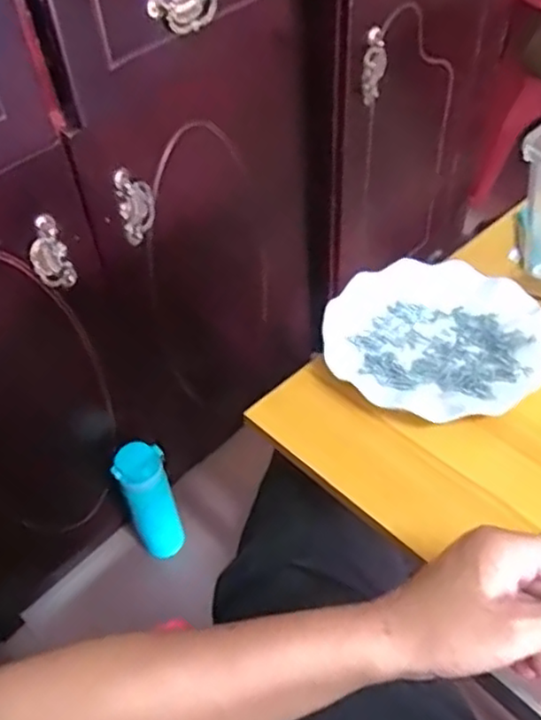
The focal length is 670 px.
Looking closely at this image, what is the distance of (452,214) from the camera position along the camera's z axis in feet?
4.014

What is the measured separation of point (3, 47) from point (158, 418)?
20.48 inches

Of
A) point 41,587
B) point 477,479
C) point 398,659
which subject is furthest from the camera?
point 41,587

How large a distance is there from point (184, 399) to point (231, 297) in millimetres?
159

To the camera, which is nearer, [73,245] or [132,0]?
[132,0]

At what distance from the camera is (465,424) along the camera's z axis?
0.533 m

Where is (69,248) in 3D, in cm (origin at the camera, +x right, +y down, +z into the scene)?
(-21.3, -11.9, 70.2)

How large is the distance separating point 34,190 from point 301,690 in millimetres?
492

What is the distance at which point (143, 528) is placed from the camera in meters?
0.943

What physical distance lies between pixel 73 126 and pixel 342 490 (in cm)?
41.6

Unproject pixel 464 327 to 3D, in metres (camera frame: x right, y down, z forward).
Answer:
(0.172, -0.029, 0.608)

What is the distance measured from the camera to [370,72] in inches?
32.99

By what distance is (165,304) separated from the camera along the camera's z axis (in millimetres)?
837

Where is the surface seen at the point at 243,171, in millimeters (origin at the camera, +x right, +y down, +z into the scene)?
(-33, -227, 809)

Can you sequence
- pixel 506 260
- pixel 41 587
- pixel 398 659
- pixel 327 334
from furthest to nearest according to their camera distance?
pixel 41 587, pixel 506 260, pixel 327 334, pixel 398 659

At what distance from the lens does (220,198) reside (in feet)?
2.654

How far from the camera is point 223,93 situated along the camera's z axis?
0.730m

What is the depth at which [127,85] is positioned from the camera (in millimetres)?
639

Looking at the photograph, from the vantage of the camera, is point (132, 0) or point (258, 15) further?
point (258, 15)

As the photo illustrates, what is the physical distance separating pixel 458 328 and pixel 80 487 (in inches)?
22.11

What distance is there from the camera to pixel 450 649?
1.170ft

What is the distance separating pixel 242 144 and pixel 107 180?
0.596 ft
